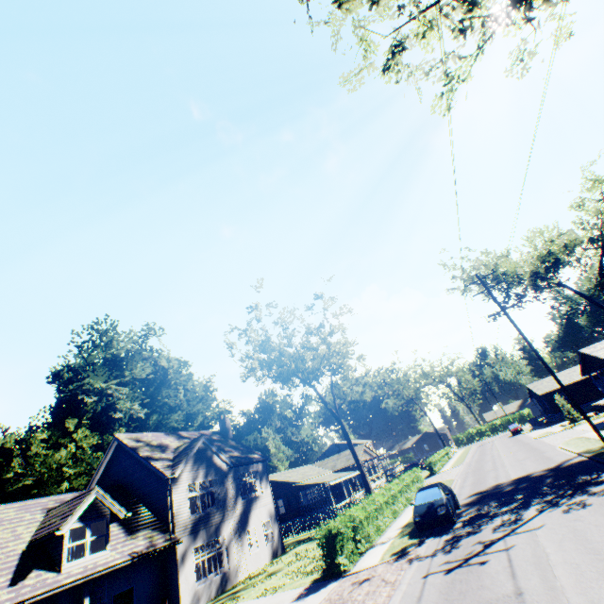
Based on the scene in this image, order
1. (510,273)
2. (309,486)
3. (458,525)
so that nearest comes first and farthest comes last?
(458,525), (510,273), (309,486)

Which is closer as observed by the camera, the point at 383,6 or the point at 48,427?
the point at 383,6

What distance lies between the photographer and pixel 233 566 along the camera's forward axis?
20.0m

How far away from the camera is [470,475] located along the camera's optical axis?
91.7ft

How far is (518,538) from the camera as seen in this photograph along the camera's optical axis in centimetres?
1041

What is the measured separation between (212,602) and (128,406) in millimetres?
33082

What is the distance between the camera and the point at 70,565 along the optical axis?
44.9ft

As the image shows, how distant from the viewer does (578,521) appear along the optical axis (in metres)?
9.98

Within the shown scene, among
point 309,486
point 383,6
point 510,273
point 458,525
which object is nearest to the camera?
point 383,6

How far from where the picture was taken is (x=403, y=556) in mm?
12828

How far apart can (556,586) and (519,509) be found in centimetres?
783

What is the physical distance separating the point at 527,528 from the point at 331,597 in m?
7.65

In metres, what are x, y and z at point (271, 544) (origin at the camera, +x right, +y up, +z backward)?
(-2.40, -18.94, -23.62)

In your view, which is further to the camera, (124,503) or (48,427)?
(48,427)

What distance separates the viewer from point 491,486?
2005 centimetres

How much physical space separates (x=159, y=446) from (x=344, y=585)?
16.8m

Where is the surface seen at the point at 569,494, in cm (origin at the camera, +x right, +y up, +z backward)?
(1150, -825, -1298)

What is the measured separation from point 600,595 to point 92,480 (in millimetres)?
28228

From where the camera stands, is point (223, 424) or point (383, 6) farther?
point (223, 424)

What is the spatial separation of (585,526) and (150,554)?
19.2 metres

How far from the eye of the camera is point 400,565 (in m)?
11.8

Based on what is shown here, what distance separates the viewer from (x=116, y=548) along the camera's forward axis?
1566 centimetres

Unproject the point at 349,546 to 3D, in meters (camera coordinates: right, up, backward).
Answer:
(2.26, -11.61, -14.31)
